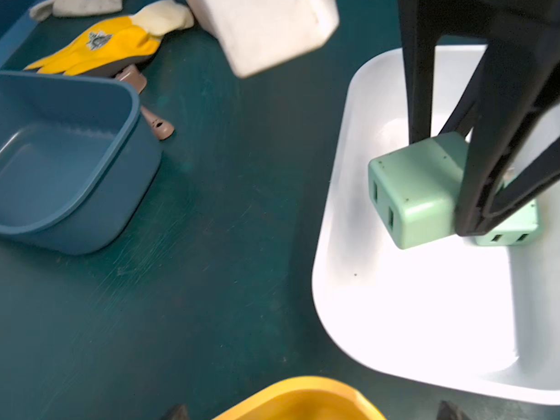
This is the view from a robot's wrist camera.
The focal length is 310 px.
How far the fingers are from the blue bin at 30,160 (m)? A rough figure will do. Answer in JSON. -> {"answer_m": 0.42}
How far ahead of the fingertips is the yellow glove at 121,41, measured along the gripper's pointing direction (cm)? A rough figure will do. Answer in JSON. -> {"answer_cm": 37}
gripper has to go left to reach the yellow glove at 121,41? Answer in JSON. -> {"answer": true}
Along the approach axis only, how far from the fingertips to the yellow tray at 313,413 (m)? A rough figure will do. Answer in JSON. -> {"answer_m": 0.06}
